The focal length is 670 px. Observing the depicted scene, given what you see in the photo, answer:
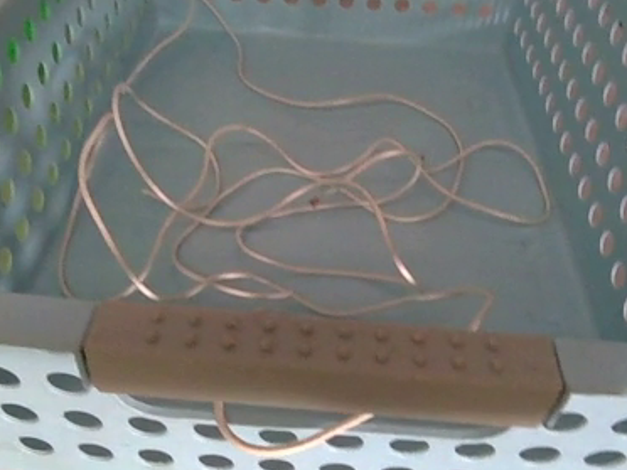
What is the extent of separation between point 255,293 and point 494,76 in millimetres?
192

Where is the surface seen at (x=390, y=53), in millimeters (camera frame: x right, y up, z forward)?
(40, 96, 356)

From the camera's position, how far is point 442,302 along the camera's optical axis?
0.742ft

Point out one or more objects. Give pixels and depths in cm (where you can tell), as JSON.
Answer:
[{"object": "whitish cable", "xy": [294, 213]}, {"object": "blue basket", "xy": [326, 356], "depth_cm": 10.7}]

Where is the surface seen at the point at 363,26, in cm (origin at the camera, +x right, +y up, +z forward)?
(2.6, 11.2, 36.1)

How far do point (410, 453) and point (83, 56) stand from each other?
7.86 inches

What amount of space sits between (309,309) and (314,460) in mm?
74

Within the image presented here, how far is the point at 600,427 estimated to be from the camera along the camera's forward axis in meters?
0.13

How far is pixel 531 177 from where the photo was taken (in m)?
0.28

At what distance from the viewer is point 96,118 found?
0.28 metres

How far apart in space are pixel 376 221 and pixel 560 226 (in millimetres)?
70

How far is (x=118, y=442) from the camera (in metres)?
0.15

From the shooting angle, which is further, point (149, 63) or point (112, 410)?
point (149, 63)

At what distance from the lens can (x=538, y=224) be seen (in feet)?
0.84

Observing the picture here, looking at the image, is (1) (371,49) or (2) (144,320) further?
(1) (371,49)

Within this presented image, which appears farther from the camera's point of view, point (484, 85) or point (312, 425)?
point (484, 85)

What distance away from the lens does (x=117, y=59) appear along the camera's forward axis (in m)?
0.30

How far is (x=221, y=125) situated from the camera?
11.59 inches
